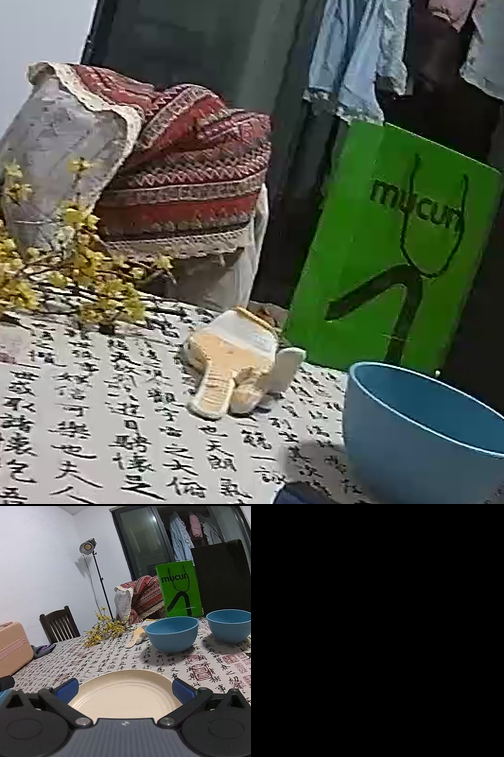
### Where along the depth axis is pixel (x=398, y=12), counting from the camera? (Unit: cm)
285.0

### Taking depth into account, what's the distance between pixel (x=429, y=358) and the larger bowl at (x=428, y=441)? (Unit: cm)
41.1

### From where the camera sits, does the larger bowl at (x=428, y=441) lie nearer than pixel (x=183, y=278)?
yes

